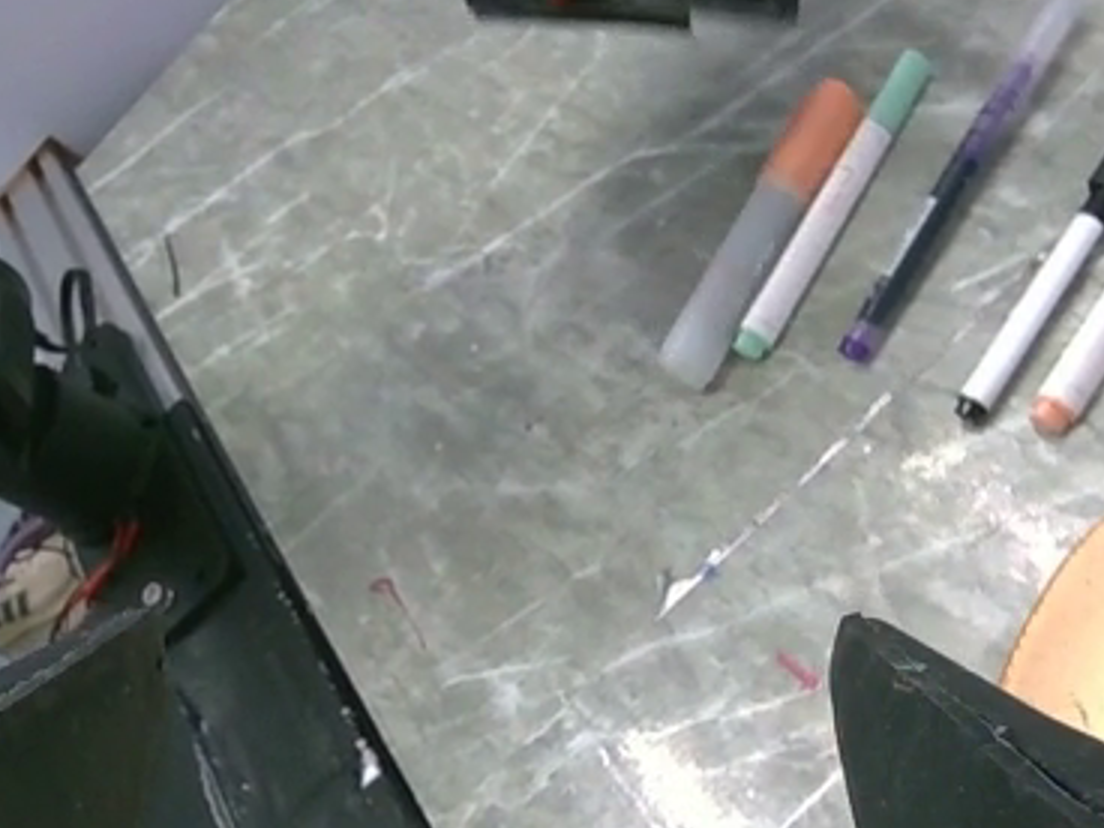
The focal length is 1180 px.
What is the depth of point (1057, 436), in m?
0.343
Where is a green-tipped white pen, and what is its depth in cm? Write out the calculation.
Location: (841, 196)
Edge pixels: (744, 358), (922, 55)
Size in pixels = √((922 - 744)² + (358 - 55)²) = 351 px
True size ≈ 12.2 cm
Distance from the camera = focal length × true size / size in pixels = 1180 × 12.2 / 351 = 41.0 cm
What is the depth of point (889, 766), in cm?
12.6
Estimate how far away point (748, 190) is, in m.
0.439
